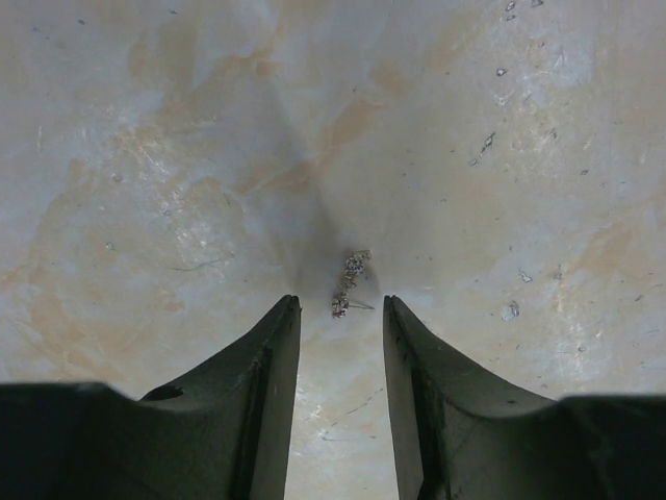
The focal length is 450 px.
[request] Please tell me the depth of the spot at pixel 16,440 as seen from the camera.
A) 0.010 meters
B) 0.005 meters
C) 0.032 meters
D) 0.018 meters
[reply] C) 0.032 meters
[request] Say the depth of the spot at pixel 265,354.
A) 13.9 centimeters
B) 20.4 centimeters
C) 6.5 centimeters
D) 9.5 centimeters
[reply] D) 9.5 centimeters
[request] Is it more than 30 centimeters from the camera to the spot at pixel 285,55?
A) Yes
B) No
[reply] B) No
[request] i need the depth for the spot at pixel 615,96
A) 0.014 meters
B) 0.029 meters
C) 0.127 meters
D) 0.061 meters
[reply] C) 0.127 meters
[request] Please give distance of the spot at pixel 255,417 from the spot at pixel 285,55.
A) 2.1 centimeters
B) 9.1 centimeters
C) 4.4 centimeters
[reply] B) 9.1 centimeters
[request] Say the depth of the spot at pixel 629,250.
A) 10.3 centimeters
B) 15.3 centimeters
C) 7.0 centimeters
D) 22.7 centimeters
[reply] B) 15.3 centimeters
